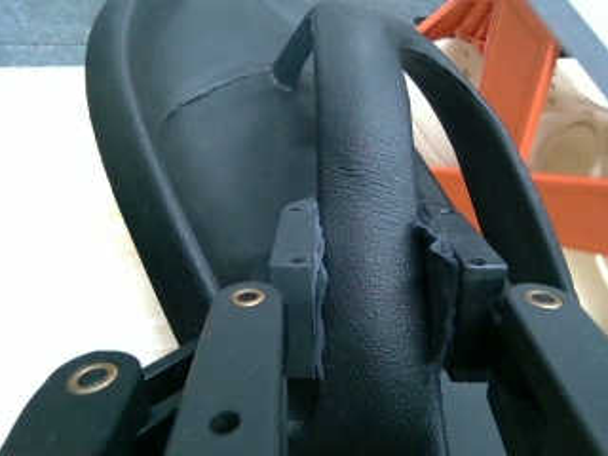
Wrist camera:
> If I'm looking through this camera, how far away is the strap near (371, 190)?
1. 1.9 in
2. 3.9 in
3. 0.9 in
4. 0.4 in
2. 3.9 in
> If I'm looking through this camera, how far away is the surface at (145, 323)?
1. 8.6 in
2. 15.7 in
1. 8.6 in
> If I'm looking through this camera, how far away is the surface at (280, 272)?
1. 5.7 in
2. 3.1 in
2. 3.1 in
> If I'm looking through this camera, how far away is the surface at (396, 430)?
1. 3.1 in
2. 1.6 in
1. 3.1 in
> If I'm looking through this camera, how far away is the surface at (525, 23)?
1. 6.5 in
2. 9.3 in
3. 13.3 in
1. 6.5 in
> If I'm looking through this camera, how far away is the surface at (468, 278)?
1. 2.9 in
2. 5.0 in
1. 2.9 in
